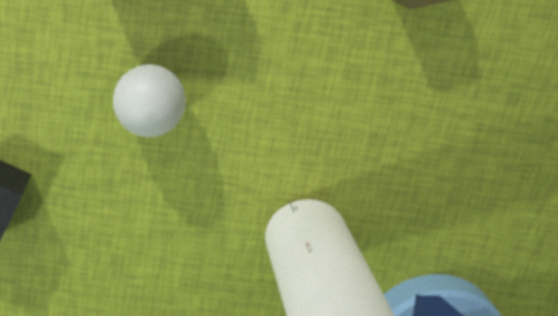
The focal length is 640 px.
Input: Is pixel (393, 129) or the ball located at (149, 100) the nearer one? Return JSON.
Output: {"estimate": "ball located at (149, 100)"}
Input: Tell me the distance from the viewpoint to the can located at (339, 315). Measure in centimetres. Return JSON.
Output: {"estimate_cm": 33.2}
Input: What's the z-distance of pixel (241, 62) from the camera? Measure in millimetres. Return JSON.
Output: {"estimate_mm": 390}
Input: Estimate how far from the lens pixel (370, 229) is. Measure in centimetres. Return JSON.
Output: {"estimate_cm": 45.5}
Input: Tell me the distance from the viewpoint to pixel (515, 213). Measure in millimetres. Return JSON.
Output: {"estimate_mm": 468}
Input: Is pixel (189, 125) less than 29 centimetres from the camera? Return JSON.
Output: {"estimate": false}
